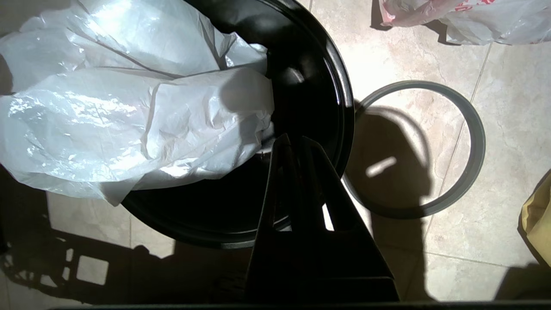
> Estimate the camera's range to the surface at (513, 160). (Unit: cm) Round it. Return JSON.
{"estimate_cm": 50}
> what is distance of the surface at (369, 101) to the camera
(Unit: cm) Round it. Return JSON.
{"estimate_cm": 49}
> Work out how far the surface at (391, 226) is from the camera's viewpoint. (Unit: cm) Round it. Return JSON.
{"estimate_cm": 54}
